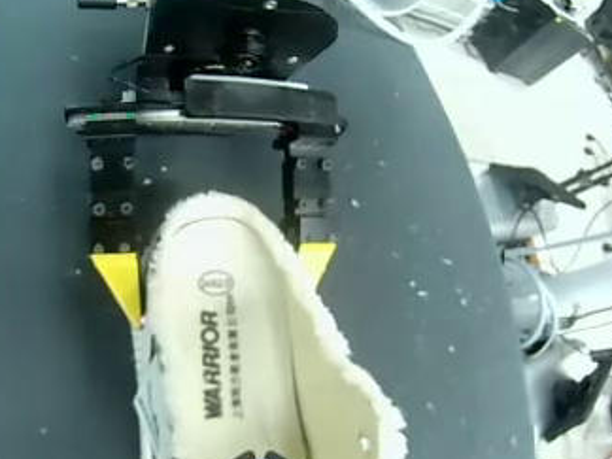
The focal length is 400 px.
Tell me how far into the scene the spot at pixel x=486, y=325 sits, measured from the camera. Looks like 29.5 centimetres.
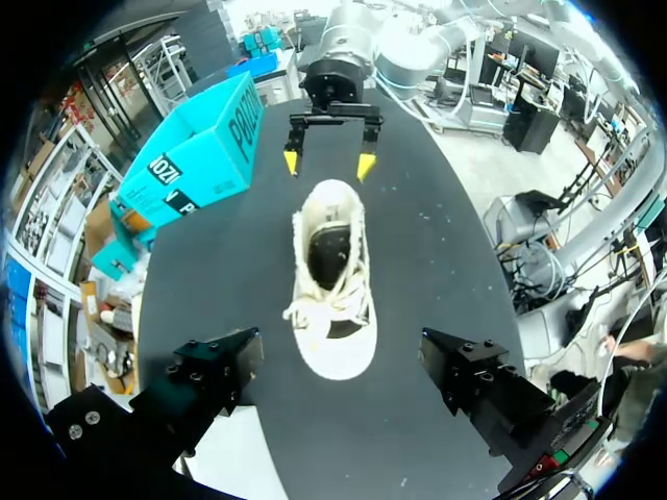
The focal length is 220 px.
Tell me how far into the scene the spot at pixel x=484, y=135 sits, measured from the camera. Looks like 150.5 centimetres.
